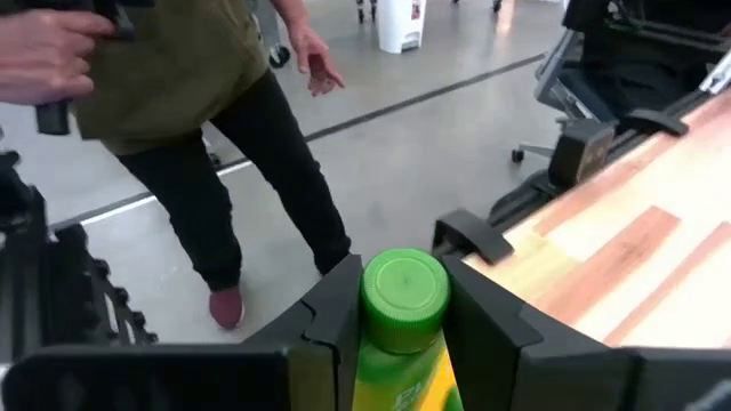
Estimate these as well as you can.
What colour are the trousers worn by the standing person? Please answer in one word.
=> Black
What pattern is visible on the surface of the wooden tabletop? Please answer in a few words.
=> Strips of lighter and darker wood
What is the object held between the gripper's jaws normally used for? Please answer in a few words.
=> Holding a drink
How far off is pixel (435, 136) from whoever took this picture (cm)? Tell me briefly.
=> 208.9 cm from the camera.
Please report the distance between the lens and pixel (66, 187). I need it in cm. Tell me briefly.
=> 178.9 cm.
